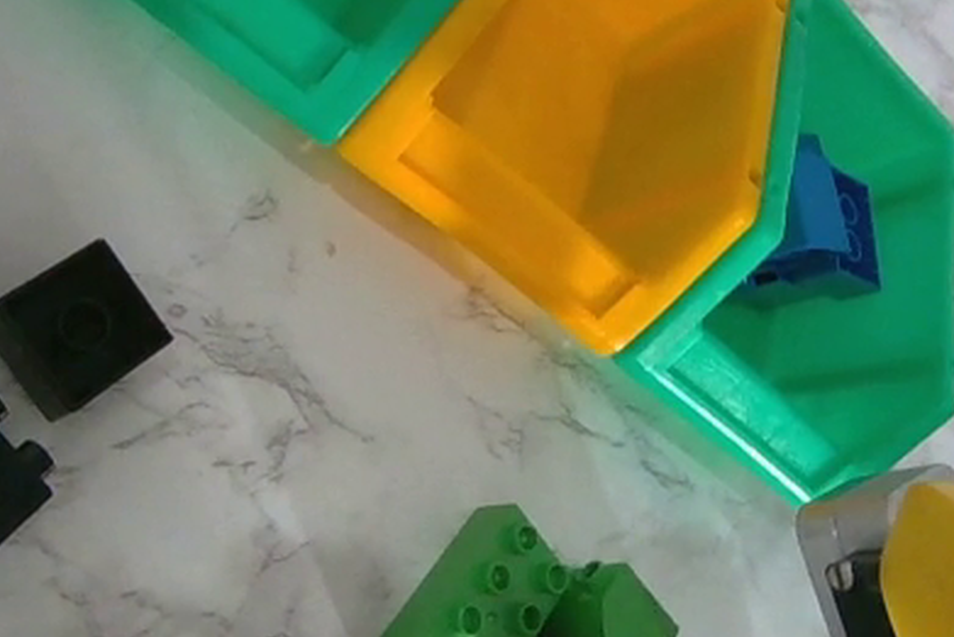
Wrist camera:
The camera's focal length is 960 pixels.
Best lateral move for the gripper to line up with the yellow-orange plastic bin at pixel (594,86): right.
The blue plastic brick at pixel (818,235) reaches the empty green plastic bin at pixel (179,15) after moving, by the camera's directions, 21.6 cm to the left, 6.1 cm up and 8.8 cm back.
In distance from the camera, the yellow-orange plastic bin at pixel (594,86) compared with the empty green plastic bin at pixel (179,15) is farther.
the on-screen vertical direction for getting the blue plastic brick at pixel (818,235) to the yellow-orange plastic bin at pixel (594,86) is up
